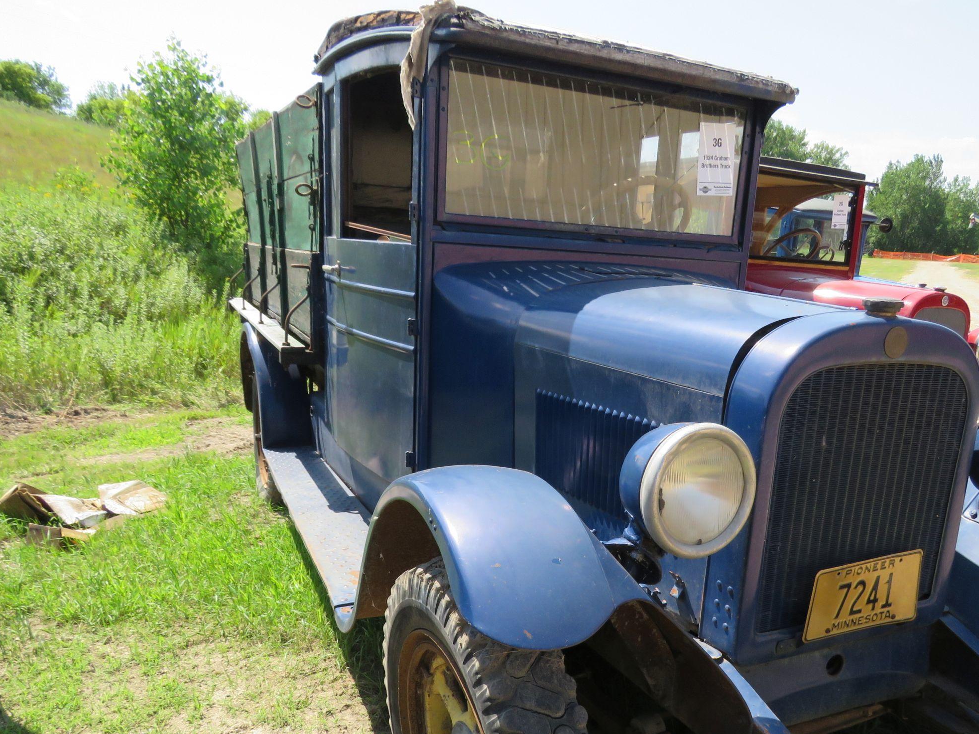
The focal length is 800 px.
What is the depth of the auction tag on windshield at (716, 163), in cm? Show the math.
Opposite edges: (717, 122), (715, 196)
Physical size: about 28.0 cm
Size in the image = sqrt((717 - 715)^2 + (196 - 122)^2) = 74 px
Depth = focal length * physical size / size in the image = 800 * 28.0 / 74 = 302.7 cm
